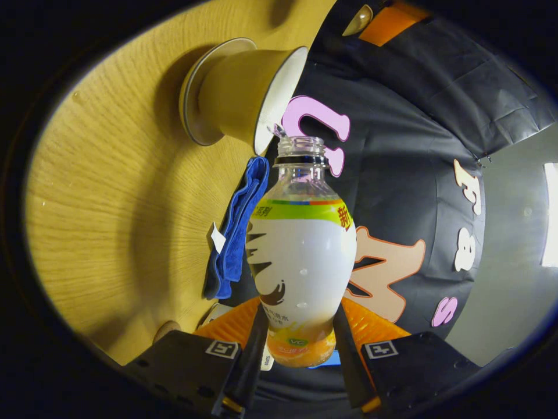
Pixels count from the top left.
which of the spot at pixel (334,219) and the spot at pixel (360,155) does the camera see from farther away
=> the spot at pixel (360,155)
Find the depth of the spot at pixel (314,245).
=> 77 millimeters
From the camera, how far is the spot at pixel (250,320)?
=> 96 millimeters
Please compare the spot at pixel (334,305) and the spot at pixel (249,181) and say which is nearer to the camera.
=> the spot at pixel (334,305)
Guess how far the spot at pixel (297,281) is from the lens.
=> 79 millimeters
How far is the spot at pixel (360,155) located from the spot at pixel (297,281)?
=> 707 millimeters
